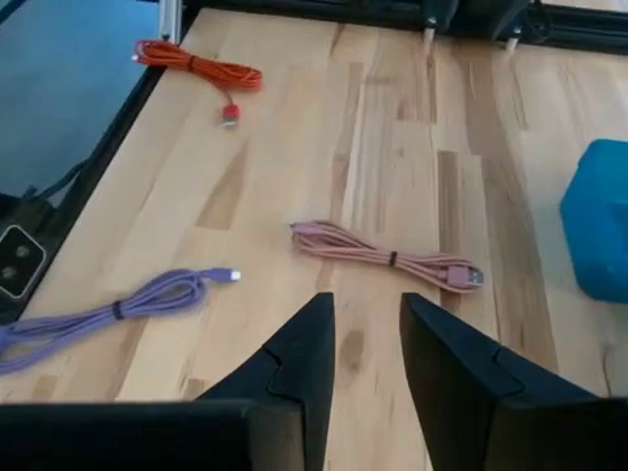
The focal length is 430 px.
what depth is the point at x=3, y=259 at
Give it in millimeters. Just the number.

301

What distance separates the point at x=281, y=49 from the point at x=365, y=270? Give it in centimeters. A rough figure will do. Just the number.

32

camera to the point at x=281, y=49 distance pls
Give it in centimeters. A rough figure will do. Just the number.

52

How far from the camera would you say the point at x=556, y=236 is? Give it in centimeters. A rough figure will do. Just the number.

37

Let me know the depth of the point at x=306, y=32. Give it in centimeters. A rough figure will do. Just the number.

55

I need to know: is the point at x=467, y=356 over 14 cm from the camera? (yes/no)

No.

